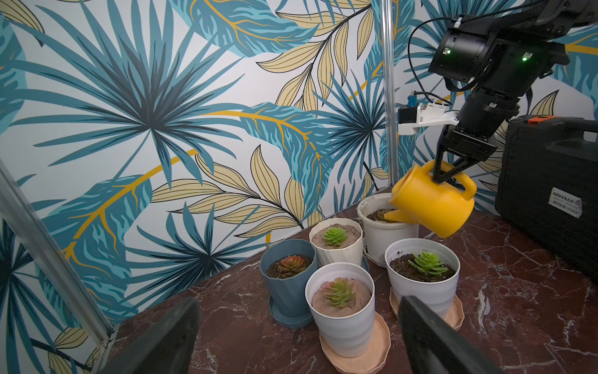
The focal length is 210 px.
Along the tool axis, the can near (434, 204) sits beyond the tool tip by 0.276 meters.
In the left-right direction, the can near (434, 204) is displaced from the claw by 0.256 meters right.
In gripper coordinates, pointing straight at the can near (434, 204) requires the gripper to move down.
